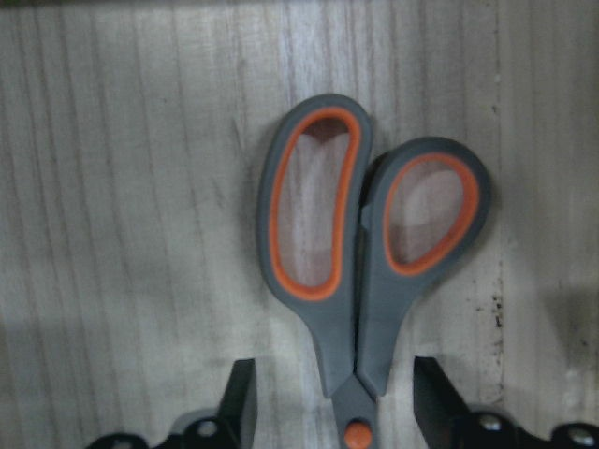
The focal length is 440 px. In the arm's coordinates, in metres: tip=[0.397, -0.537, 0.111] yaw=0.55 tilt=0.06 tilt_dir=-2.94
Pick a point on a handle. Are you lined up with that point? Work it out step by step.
Handle: pixel (325, 304)
Going straight down, the gripper lands at: (333, 381)
Gap right in the picture ≈ -0.002 m
Gap up in the picture ≈ 0.031 m
Picture right, in the arm's axes = (cos(yaw), sin(yaw)) = (cos(0.55), sin(0.55)) = (0.853, 0.523)
Picture up, in the arm's axes = (-sin(yaw), cos(yaw)) = (-0.523, 0.853)
Move = gap right × picture right + gap up × picture up = -0.002 × (0.853, 0.523) + 0.031 × (-0.523, 0.853) = (-0.018, 0.025) m
Target = tip + move = (0.397, -0.537) + (-0.018, 0.025) = (0.379, -0.512) m
Length of the move = √((-0.018)² + 0.025²) = 0.031 m
Lined up (within 0.02 m)? 0.031 ≥ 0.02, so no
